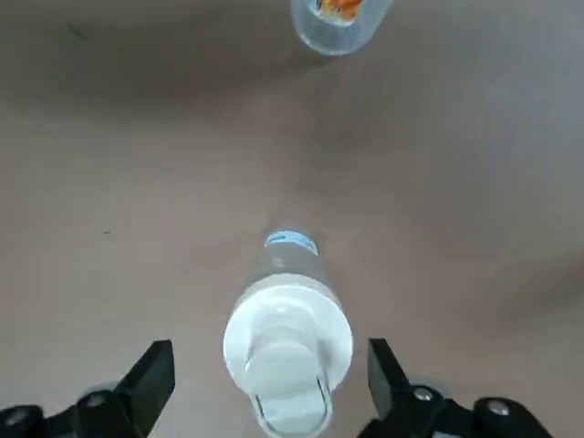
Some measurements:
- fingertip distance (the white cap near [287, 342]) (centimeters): 4
